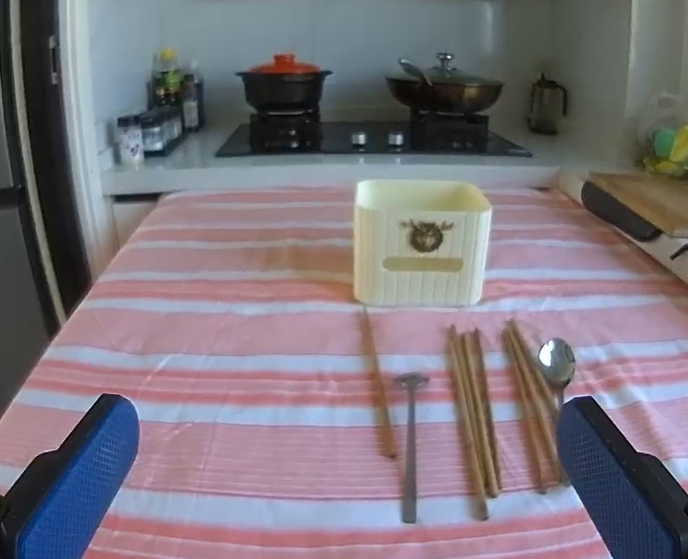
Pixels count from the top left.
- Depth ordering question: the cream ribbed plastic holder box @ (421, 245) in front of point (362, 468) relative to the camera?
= No.
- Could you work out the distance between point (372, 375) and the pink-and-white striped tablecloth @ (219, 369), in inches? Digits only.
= 6.1
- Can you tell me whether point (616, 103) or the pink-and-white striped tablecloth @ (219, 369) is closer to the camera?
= pink-and-white striped tablecloth @ (219, 369)
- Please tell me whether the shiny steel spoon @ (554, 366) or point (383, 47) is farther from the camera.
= point (383, 47)
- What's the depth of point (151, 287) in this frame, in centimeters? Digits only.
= 63.2
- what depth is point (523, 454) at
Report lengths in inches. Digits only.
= 15.0
